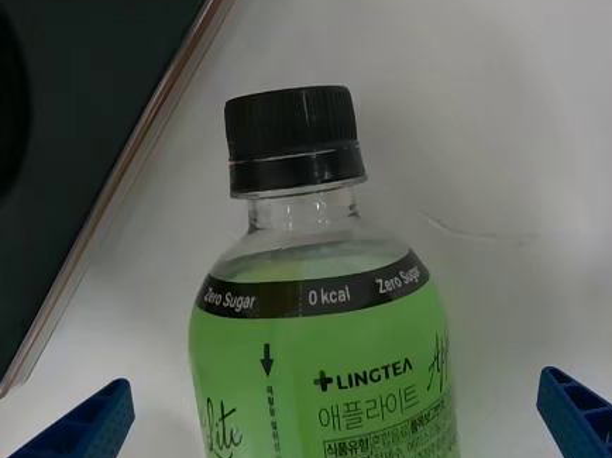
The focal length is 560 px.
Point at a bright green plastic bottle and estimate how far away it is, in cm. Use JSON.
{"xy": [332, 453], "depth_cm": 11.0}
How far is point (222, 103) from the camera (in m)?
0.167
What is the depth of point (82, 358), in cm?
19.5
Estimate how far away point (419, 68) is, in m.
0.153
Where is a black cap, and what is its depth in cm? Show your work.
Position in the image: (291, 140)
Edge pixels: (229, 149), (355, 134)
Span in pixels = √((355 - 229)² + (149 - 134)²) = 127 px
True span ≈ 2.8 cm
Depth = focal length × true span / span in pixels = 560 × 2.8 / 127 = 12.3 cm
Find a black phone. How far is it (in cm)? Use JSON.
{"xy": [83, 19], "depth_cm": 13.0}
